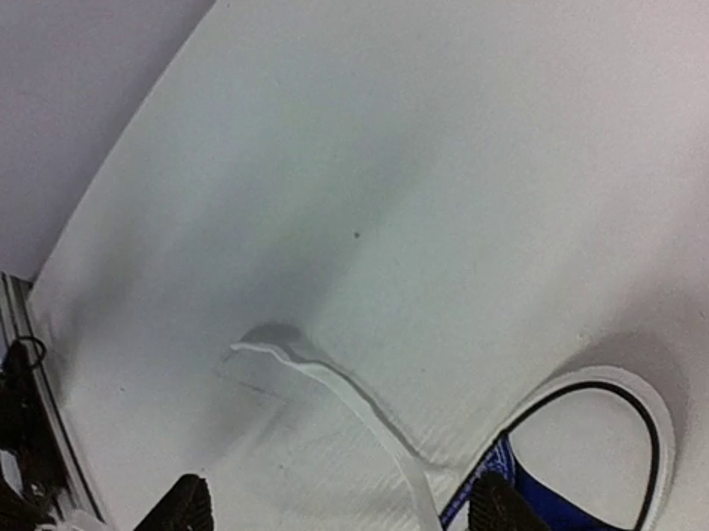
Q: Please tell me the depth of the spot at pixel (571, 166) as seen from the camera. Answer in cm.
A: 25.8
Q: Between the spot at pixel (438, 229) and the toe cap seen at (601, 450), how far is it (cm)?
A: 15.4
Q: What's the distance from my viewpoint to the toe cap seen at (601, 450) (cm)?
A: 17.9
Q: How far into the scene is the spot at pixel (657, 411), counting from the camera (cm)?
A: 17.9
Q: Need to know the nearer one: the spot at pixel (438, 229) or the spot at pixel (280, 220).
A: spot at pixel (438, 229)
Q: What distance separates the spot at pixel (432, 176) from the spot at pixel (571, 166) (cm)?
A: 8.3
